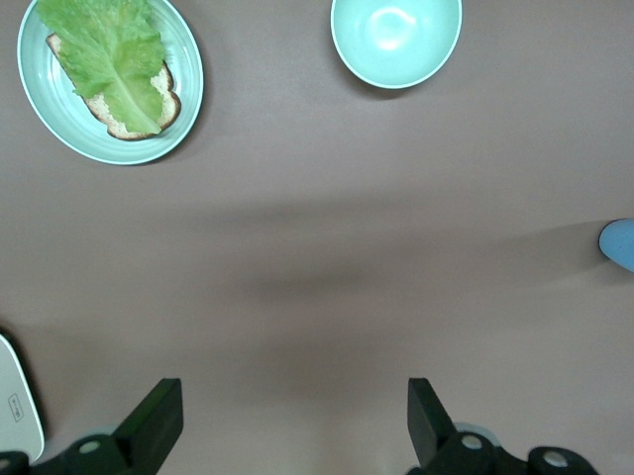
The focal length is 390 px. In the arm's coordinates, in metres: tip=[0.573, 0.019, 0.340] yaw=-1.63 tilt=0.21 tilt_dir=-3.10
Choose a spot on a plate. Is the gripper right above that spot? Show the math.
Plate: pixel (188, 69)
Going straight down, the gripper lands at: (305, 211)
Error right in the picture ~ -0.129 m
Error up in the picture ~ 0.171 m
Picture right, in the arm's axes = (cos(yaw), sin(yaw)) = (cos(-1.63), sin(-1.63)) = (-0.059, -0.998)
Picture up, in the arm's axes = (-sin(yaw), cos(yaw)) = (0.998, -0.059)
Move = error right * picture right + error up * picture up = -0.129 * (-0.059, -0.998) + 0.171 * (0.998, -0.059) = (0.178, 0.119) m
Target = tip + move = (0.573, 0.019) + (0.178, 0.119) = (0.751, 0.138) m
Distance to move = sqrt(0.178**2 + 0.119**2) = 0.214 m
Lined up (within 0.02 m)? 0.214 >= 0.02, so no
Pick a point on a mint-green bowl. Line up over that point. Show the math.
Mint-green bowl: pixel (396, 40)
Going straight down, the gripper lands at: (305, 211)
Error right in the picture ~ 0.108 m
Error up in the picture ~ 0.199 m
Picture right, in the arm's axes = (cos(yaw), sin(yaw)) = (cos(-1.63), sin(-1.63)) = (-0.059, -0.998)
Picture up, in the arm's axes = (-sin(yaw), cos(yaw)) = (0.998, -0.059)
Move = error right * picture right + error up * picture up = 0.108 * (-0.059, -0.998) + 0.199 * (0.998, -0.059) = (0.192, -0.120) m
Target = tip + move = (0.573, 0.019) + (0.192, -0.120) = (0.765, -0.101) m
Distance to move = sqrt(0.192**2 + (-0.120)**2) = 0.226 m
Already lined up (within 0.02 m)? 0.226 >= 0.02, so no
